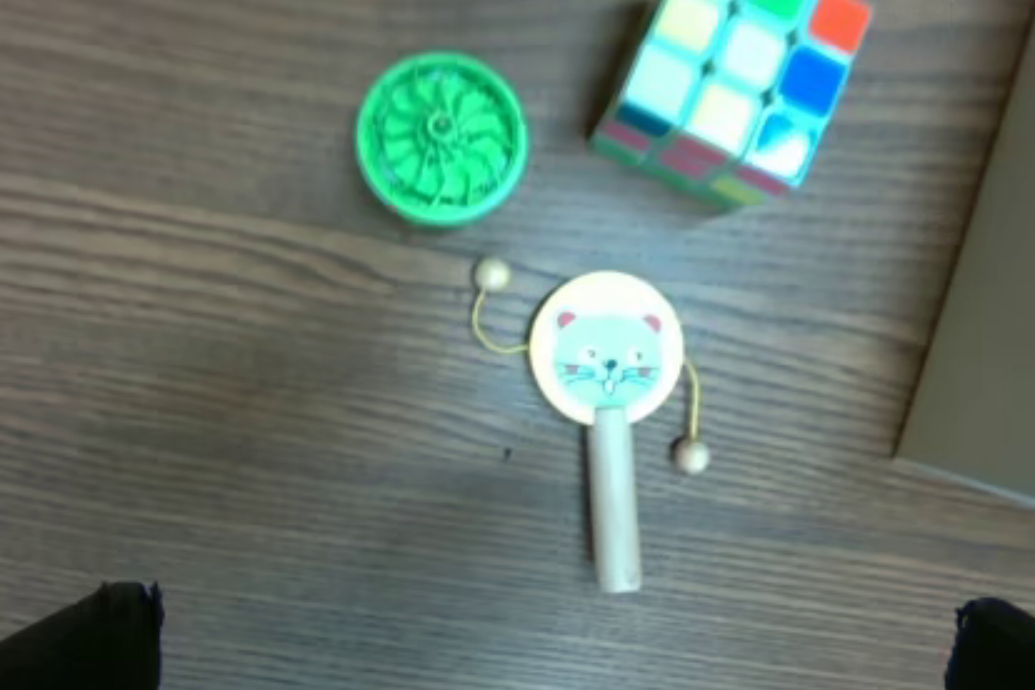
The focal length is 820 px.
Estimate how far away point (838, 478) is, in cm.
28.4
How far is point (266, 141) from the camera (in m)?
0.258
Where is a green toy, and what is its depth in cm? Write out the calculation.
Position in the image: (443, 133)
Edge pixels: (442, 53), (442, 226)
Apparent size = 226 - 53 = 173 px
Physical size ≈ 5.1 cm
Depth = focal length × physical size / apparent size = 820 × 5.1 / 173 = 24.2 cm
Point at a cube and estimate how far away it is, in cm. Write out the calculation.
Position in the image: (716, 121)
Edge pixels: (645, 32), (826, 122)
Apparent size = √((826 - 645)² + (122 - 32)²) = 202 px
Physical size ≈ 5.6 cm
Depth = focal length × physical size / apparent size = 820 × 5.6 / 202 = 22.7 cm
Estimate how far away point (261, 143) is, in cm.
25.8
